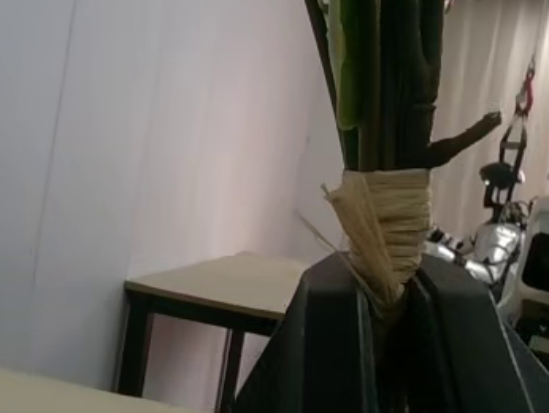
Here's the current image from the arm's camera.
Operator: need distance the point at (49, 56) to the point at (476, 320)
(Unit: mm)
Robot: 1073 millimetres
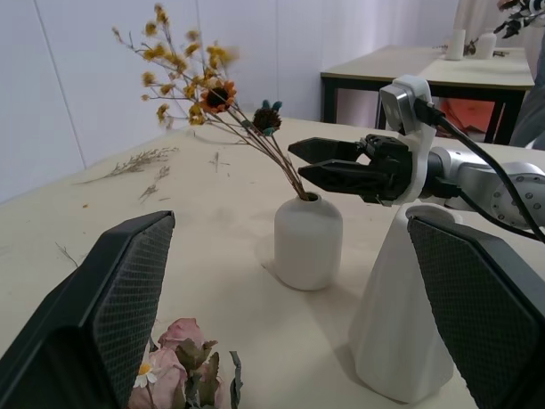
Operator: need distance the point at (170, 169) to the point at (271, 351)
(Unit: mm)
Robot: 446 millimetres
